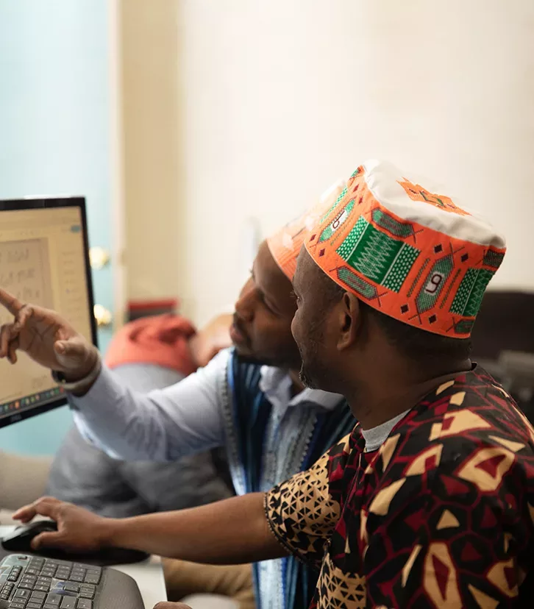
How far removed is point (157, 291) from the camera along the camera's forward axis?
3.00m

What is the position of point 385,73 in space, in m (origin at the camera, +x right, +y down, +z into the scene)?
(0.36, -0.70, 2.10)

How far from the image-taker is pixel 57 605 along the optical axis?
2.70 feet

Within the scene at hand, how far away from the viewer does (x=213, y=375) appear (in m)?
1.40

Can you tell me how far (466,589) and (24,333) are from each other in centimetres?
75

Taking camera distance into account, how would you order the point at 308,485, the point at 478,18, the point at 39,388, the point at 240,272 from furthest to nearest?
the point at 240,272 → the point at 478,18 → the point at 39,388 → the point at 308,485

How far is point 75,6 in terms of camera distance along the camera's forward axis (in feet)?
7.66

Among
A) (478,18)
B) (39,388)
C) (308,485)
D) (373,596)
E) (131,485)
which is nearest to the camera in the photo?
(373,596)

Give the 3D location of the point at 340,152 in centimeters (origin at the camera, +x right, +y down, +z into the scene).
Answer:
(24, -49, 222)

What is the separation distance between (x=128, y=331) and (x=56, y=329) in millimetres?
1088

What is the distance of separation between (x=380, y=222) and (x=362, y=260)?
45 mm

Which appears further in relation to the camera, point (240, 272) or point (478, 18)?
point (240, 272)

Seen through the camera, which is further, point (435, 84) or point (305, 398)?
point (435, 84)

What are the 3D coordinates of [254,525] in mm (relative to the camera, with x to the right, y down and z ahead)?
(-18, 323, 1015)

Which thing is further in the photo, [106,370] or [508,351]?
[508,351]

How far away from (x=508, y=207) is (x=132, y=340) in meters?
1.17

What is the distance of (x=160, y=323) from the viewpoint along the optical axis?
7.43 ft

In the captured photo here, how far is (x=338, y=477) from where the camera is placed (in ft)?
2.93

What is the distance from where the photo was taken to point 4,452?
151cm

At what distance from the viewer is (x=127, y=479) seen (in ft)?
5.27

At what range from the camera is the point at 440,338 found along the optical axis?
722 mm

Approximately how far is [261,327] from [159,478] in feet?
1.86

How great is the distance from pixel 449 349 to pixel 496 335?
130 cm
